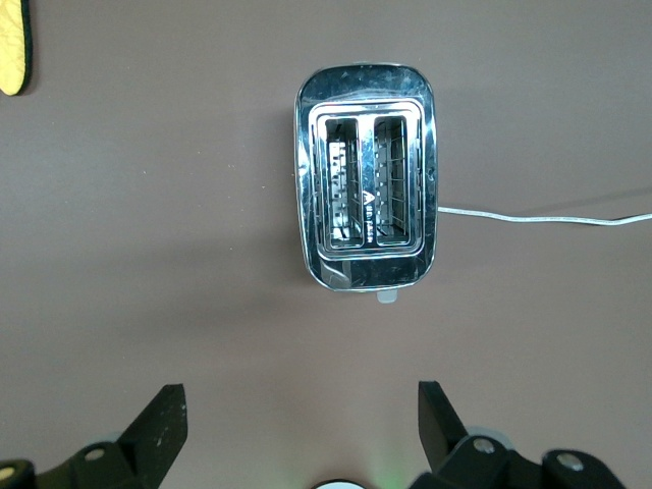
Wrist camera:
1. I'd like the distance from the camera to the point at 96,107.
Around 0.578m.
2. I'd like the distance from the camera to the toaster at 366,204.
Around 0.433m.
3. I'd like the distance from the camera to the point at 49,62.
Around 0.566m.
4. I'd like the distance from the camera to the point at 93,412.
Around 0.663m.
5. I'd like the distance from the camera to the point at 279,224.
Around 0.615m.
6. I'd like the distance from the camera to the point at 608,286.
Around 0.645m.
